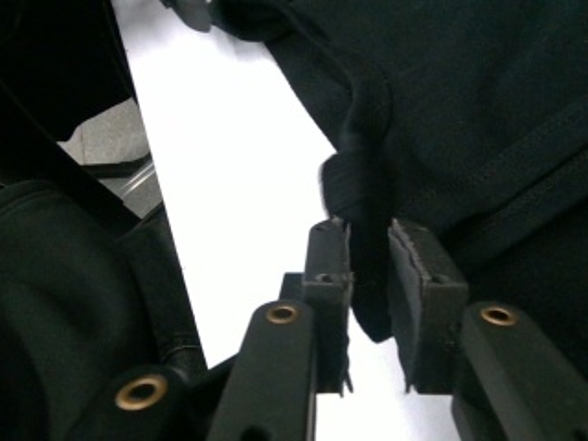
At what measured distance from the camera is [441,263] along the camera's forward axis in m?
0.076

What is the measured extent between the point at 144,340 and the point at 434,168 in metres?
0.196

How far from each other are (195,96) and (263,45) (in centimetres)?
4.9

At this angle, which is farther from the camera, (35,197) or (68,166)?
(68,166)

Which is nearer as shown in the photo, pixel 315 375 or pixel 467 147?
pixel 315 375

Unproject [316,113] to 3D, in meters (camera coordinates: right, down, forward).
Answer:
(0.011, -0.048, 0.178)

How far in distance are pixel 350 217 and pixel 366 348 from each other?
47 mm

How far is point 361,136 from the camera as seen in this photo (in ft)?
0.488

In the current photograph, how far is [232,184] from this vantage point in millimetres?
193

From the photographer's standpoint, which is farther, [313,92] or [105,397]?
[313,92]

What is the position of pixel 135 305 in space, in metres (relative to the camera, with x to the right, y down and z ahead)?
(-0.098, 0.053, 0.256)

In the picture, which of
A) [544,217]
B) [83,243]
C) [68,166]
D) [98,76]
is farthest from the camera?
[98,76]

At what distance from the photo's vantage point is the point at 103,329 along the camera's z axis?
0.781 feet

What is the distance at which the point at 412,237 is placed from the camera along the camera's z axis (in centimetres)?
8.7

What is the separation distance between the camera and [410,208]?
0.125 meters

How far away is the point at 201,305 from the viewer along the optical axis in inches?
6.87

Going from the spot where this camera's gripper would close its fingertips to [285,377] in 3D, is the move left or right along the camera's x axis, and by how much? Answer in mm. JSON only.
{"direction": "left", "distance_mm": 19}

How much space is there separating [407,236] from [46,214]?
0.286 meters

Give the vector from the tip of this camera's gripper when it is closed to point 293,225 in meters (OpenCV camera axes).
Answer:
(-0.018, -0.005, 0.054)

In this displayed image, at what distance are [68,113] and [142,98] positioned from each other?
1.184m

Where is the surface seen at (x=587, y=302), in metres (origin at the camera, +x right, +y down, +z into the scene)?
(0.070, 0.020, 0.090)

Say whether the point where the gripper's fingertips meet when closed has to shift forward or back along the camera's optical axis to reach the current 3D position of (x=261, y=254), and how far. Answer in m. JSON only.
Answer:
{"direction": "forward", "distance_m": 0.057}

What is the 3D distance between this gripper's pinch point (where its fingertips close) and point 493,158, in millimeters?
49

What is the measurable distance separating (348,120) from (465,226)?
7.0cm

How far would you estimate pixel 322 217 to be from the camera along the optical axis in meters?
0.159

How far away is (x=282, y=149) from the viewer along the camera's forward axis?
185mm

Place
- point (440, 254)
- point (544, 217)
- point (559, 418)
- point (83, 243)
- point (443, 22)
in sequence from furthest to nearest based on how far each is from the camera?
point (83, 243), point (443, 22), point (544, 217), point (440, 254), point (559, 418)
